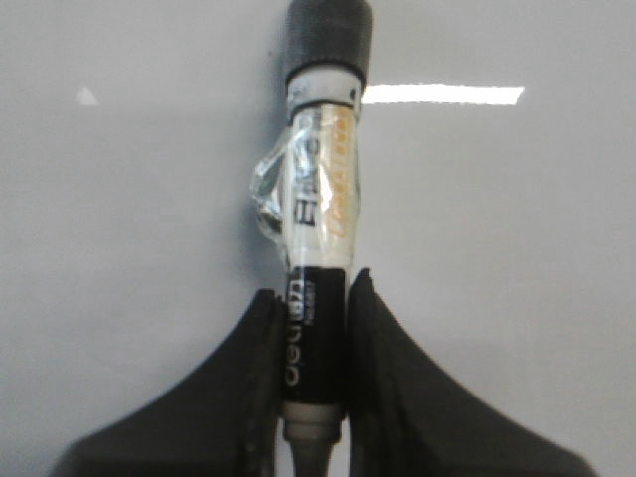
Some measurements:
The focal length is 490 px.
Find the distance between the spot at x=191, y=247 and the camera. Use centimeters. 15.1cm
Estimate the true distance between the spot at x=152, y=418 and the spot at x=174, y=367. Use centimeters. 9.7cm
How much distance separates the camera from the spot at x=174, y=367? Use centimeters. 15.7cm
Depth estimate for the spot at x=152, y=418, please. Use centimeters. 6.6cm
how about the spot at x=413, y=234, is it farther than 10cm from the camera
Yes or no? Yes
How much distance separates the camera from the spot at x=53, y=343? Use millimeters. 156mm
